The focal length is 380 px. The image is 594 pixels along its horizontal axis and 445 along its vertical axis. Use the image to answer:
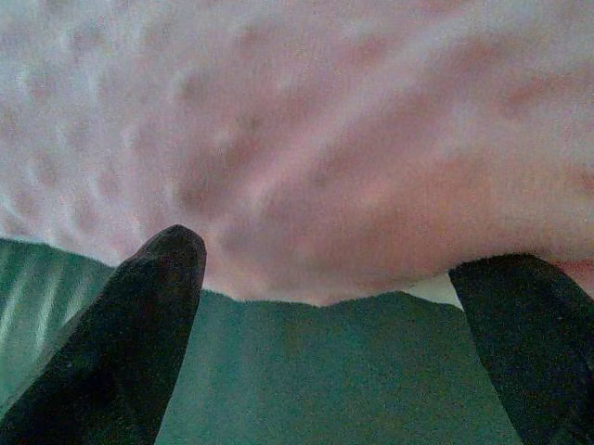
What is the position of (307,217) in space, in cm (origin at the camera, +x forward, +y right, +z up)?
(9.2, 0.3, 0.0)

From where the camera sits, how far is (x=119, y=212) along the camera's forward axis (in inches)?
4.75

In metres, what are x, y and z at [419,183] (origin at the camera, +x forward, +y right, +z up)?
(0.080, 0.026, 0.008)

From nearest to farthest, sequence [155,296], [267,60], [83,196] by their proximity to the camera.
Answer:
[155,296]
[267,60]
[83,196]

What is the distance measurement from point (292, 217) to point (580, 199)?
6.0 cm

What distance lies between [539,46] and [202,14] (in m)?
0.080

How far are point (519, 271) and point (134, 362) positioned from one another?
74 millimetres

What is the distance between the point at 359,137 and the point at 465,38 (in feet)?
0.099

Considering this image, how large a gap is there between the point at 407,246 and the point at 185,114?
6.7cm

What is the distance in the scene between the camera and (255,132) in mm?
94

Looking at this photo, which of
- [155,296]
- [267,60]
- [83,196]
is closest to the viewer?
[155,296]

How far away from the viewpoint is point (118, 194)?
4.65 inches

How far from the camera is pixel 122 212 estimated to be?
0.393 ft

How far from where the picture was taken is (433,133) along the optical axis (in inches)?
3.12

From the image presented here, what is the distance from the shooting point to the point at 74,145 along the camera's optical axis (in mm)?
123

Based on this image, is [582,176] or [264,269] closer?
[582,176]

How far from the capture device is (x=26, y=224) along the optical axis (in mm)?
146

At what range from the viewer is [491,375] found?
0.083 meters

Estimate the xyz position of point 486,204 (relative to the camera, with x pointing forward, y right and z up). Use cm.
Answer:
(7.7, 3.9, 0.3)

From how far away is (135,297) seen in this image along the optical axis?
0.065 meters

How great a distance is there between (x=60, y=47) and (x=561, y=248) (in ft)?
0.471

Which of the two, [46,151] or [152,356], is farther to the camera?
[46,151]

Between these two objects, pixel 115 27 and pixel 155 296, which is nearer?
pixel 155 296
